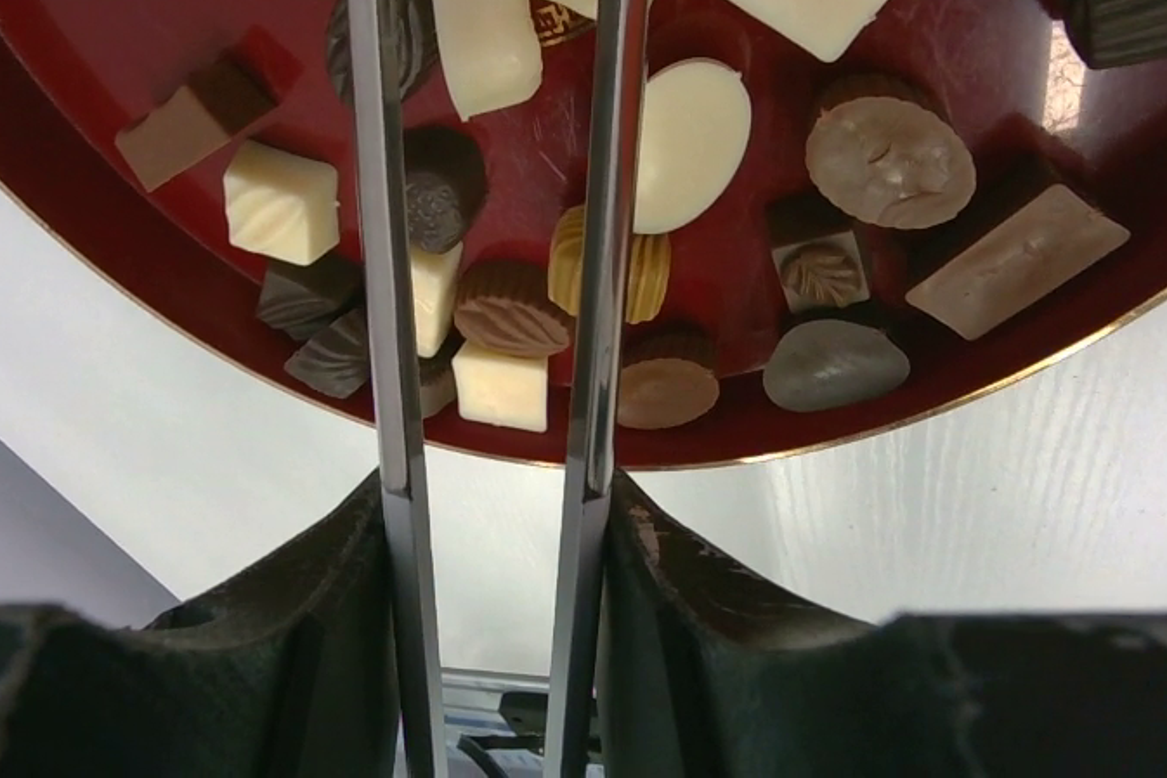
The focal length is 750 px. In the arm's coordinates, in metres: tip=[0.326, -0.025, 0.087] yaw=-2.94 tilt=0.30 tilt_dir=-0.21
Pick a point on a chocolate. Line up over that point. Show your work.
Chocolate: at (219, 103)
Going straight down, the gripper lands at: (551, 314)
Gap right in the image ≈ -0.083 m
Gap up in the image ≈ 0.040 m
Image right, in the arm's axes = (cos(yaw), sin(yaw)) = (cos(-2.94), sin(-2.94)) = (-0.980, -0.200)
Image up, in the arm's axes = (-sin(yaw), cos(yaw)) = (0.200, -0.980)
Move = gap right × image right + gap up × image up = -0.083 × (-0.980, -0.200) + 0.040 × (0.200, -0.980) = (0.089, -0.023) m
Target = tip + move = (0.326, -0.025) + (0.089, -0.023) = (0.415, -0.048) m
Length of the move = √(0.089² + (-0.023)²) = 0.092 m
Lined up to begin with (within 0.02 m)? 0.092 ≥ 0.02, so no
